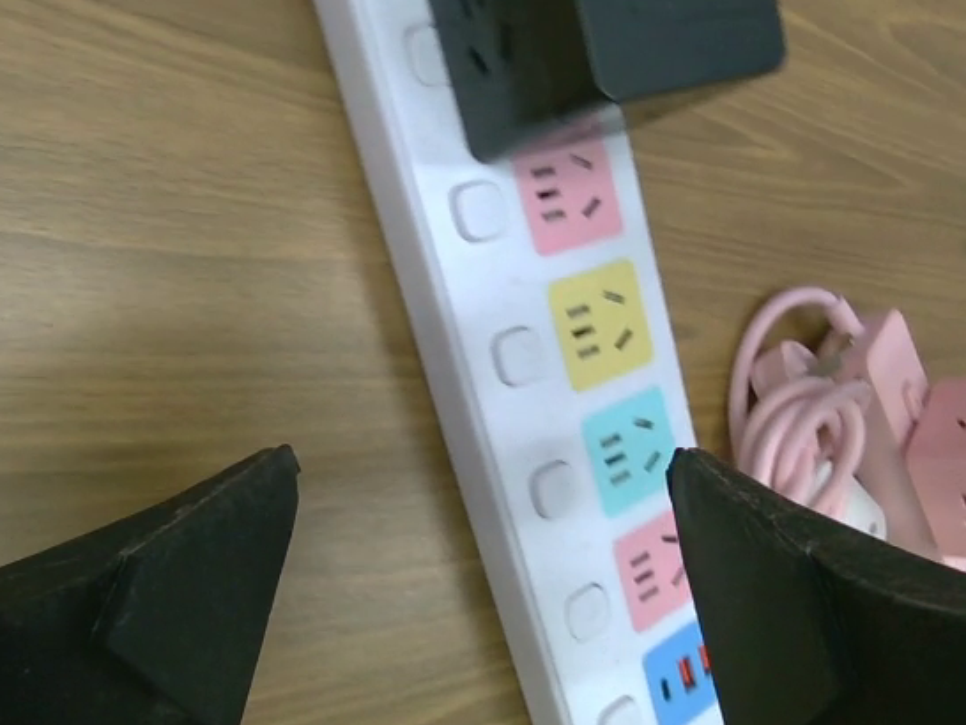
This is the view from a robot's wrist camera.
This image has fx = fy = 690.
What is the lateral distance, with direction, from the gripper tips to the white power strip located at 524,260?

1.0 cm to the right

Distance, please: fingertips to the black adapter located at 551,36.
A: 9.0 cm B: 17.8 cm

A: 9.0 cm

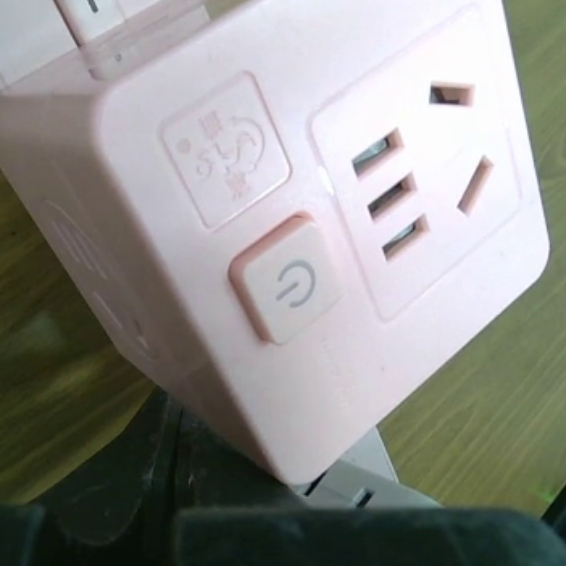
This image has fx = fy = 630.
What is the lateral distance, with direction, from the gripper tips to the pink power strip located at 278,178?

1.4 cm to the right

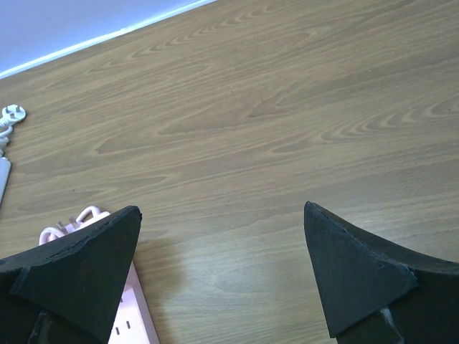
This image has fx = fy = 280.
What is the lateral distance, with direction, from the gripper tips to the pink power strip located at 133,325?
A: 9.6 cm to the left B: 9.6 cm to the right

A: 9.6 cm to the left

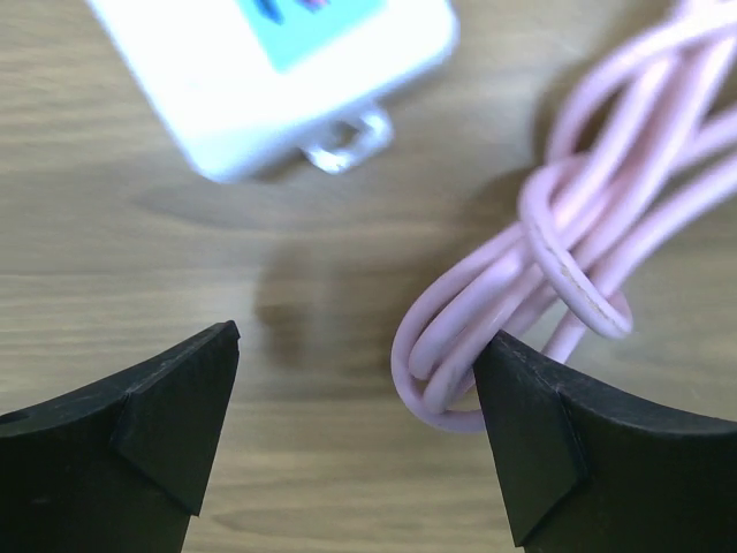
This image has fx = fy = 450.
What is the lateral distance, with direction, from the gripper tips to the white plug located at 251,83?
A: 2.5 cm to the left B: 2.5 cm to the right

A: 2.5 cm to the left

